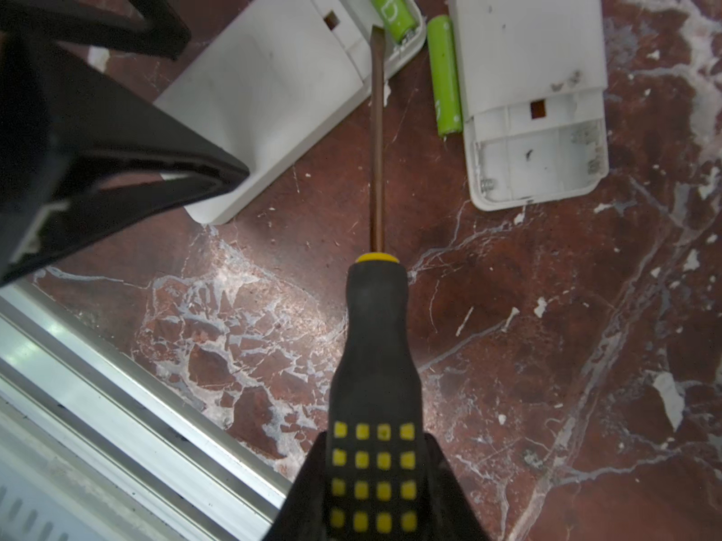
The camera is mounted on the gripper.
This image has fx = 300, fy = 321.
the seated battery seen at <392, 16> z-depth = 12.3 cm
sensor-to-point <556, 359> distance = 14.4 cm
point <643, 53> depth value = 12.7 cm
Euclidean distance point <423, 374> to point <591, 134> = 12.3 cm
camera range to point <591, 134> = 12.2 cm
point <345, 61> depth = 12.4 cm
